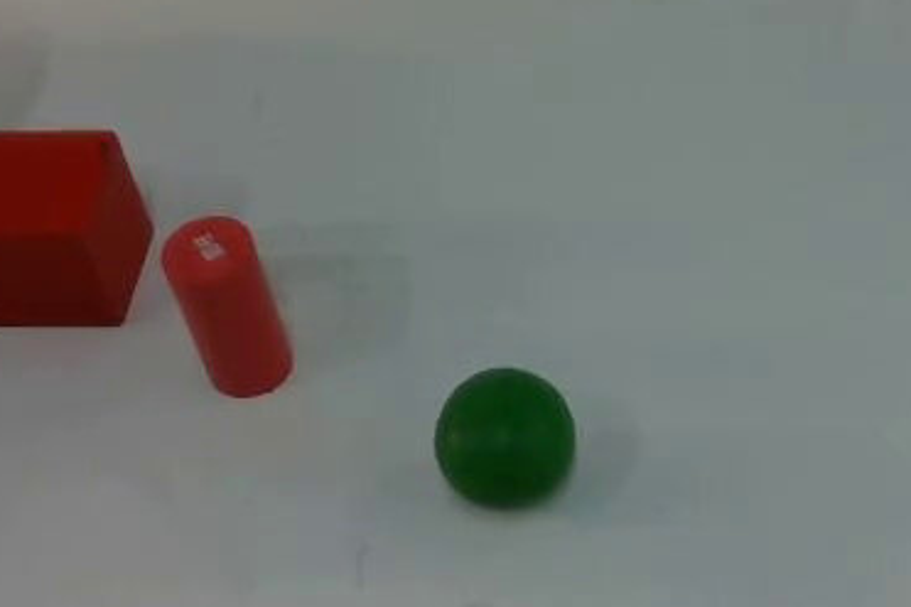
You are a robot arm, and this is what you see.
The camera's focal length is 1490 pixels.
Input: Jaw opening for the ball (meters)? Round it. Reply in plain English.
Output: Side to side, the width of the ball is about 0.04 m.
